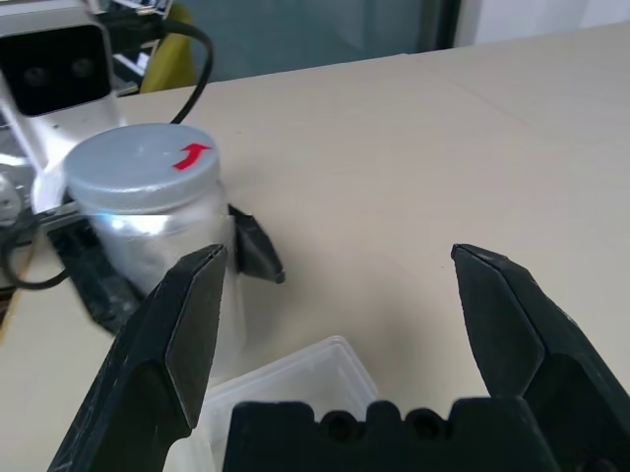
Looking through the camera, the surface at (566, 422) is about 7.5 cm away.
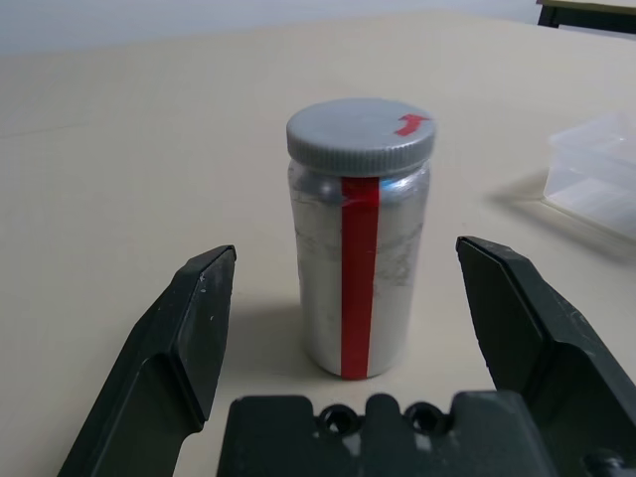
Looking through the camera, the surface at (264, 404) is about 6.5 cm away.
